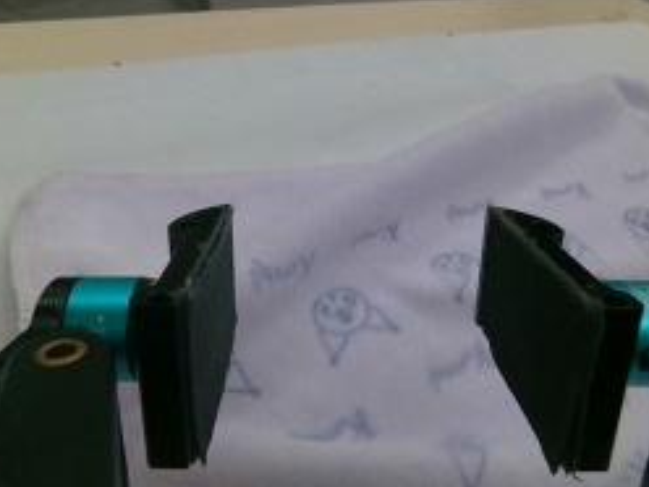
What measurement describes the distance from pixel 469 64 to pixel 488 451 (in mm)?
228

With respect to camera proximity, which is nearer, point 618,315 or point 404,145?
point 618,315

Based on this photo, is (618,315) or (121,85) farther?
(121,85)

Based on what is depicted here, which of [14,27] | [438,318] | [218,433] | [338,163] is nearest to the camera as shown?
[218,433]

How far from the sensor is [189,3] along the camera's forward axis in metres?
1.518

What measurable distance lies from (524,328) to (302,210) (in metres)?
0.140

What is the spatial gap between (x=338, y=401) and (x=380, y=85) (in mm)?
178

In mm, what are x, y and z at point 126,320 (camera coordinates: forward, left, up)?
(75, 26, -10)

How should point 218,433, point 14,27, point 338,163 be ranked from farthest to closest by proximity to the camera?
point 14,27, point 338,163, point 218,433

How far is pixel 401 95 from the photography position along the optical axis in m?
0.290

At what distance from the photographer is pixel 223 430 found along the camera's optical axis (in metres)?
0.160

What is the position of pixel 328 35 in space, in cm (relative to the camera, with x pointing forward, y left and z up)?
(34.1, -0.2, 12.7)

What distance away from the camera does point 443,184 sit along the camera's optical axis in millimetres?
247

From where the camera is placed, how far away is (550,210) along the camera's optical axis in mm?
258

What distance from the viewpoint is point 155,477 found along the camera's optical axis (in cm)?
14.8

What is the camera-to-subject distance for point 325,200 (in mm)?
228

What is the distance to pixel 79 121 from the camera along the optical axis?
22.5 cm

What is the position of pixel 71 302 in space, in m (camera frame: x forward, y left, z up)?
(0.077, 0.035, -0.008)

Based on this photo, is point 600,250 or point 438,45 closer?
point 600,250

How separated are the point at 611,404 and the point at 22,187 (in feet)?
0.639

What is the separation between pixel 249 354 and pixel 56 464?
0.126 meters

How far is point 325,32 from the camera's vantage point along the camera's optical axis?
34.2 cm

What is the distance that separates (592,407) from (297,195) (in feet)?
0.539
